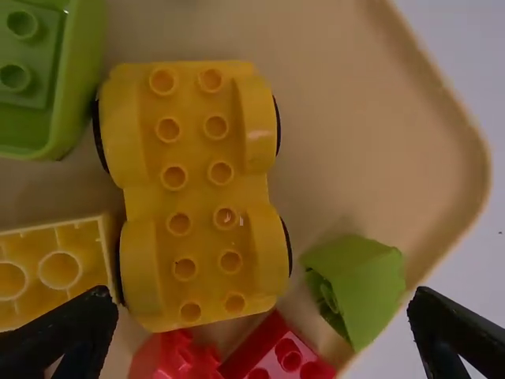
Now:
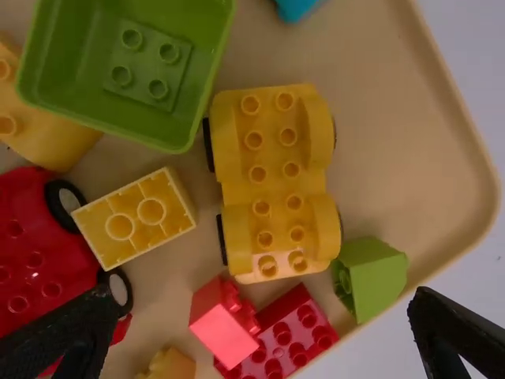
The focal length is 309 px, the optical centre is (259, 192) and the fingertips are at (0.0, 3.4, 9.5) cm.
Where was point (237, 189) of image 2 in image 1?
[143, 197]
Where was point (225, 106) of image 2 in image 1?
[123, 82]
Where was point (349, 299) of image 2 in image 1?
[338, 321]
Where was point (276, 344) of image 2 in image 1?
out of view
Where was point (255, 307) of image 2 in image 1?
[218, 356]
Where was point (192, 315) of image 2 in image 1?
out of view
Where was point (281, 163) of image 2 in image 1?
[207, 163]
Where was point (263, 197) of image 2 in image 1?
[182, 209]
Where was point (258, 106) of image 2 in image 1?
[174, 84]
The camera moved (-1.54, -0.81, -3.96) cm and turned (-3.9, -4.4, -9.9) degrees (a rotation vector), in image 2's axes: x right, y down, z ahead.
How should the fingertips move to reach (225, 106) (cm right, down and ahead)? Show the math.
In image 1: (123, 82)
Lens distortion: small
Without the rotation = (123, 82) rotated by (3.9, 4.4, 9.9) degrees = (169, 41)
Disparity in y = 41 - 106 = -65 px
Pixels from centre = 41 - 192 = -151 px
Depth = (focal length * move down - pixels from centre * move ahead) / disparity = (309 * (-0.81) - (-151) * (-3.96)) / (-65) = (-250.29 - 597.96) / (-65) = -848.25 / (-65) = 13.1 cm
Right of the camera = (x - centre x) * depth / focal length = (225 - 259) * 13.1 / 309 = -1.4 cm
Down from the camera = (y - centre y) * depth / focal length = (106 - 192) * 13.1 / 309 = -3.6 cm
Offset = (right, down, depth) - fingertips = (-1.4, -3.6, 13.1) - (0.0, 3.4, 9.5) = (-1.4, -7.0, 3.6) cm
Between the fingers? no
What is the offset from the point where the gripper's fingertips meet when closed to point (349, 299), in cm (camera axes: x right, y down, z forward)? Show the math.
In image 1: (338, 321)
Lens distortion: small
Without the rotation = (338, 321) rotated by (3.9, 4.4, 9.9) degrees = (340, 313)
Disparity in y = 313 - 299 = 14 px
Pixels from centre = 313 - 192 = 121 px
Depth = (focal length * move down - pixels from centre * move ahead) / disparity = (309 * (-0.81) - 121 * (-3.96)) / 14 = (-250.29 - (-479.16)) / 14 = 228.87 / 14 = 16.3 cm
Right of the camera = (x - centre x) * depth / focal length = (349 - 259) * 16.3 / 309 = 4.7 cm
Down from the camera = (y - centre y) * depth / focal length = (299 - 192) * 16.3 / 309 = 5.6 cm
Offset = (right, down, depth) - fingertips = (4.7, 5.6, 16.3) - (0.0, 3.4, 9.5) = (4.7, 2.2, 6.8) cm
Between the fingers? no
